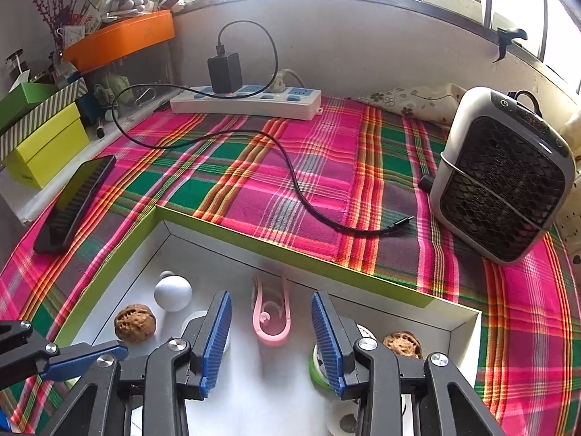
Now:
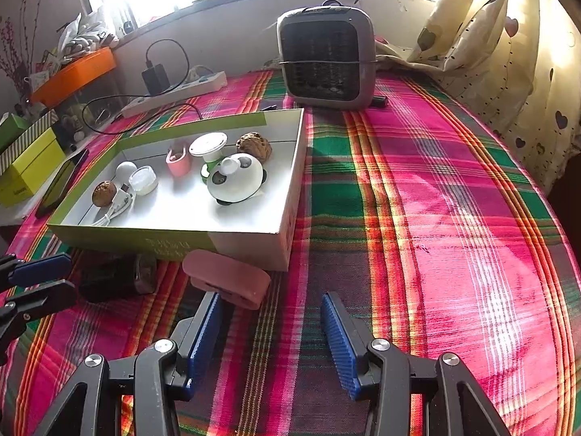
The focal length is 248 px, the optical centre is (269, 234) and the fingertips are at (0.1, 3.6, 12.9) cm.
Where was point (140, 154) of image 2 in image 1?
[196, 243]
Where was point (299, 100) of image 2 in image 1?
[443, 222]
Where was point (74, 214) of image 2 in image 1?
[87, 327]
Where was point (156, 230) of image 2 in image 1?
out of view
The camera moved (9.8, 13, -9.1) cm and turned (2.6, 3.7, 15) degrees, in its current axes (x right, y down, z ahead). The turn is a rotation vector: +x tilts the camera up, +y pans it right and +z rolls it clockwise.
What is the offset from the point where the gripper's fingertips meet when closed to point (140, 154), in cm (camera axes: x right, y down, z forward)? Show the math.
Same point in image 1: (196, 243)
Lens distortion: too large to triangulate
Depth ≈ 26.9 cm
Right of the camera ≈ -16.2 cm
Down from the camera ≈ -10.1 cm
From the fingertips = (right, down, depth) - fingertips = (-16.2, -10.1, 26.9) - (0.1, 3.6, 12.9) = (-16.3, -13.7, 14.0) cm
Between the fingers? no
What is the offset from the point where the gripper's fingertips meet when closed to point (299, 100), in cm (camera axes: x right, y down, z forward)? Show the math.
Same point in image 1: (443, 222)
Lens distortion: too large to triangulate
Depth ≈ 28.1 cm
Right of the camera ≈ 3.9 cm
Down from the camera ≈ -17.0 cm
From the fingertips = (right, down, depth) - fingertips = (3.9, -17.0, 28.1) - (0.1, 3.6, 12.9) = (3.8, -20.6, 15.2) cm
Between the fingers? no
